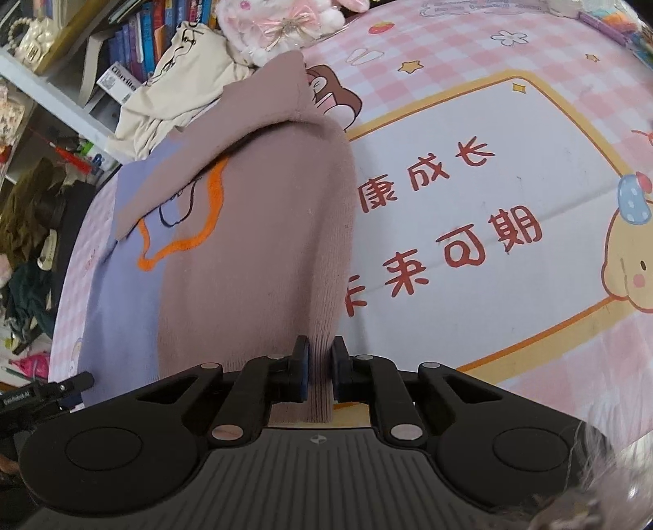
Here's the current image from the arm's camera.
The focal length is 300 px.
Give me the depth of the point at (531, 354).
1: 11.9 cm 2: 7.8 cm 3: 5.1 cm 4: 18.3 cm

1

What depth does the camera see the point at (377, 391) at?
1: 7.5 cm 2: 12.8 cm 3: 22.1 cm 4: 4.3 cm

1

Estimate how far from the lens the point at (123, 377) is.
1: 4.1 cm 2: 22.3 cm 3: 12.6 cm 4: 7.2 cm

2

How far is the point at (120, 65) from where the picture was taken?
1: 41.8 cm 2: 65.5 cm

1

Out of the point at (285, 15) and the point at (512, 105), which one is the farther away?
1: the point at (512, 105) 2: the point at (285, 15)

2

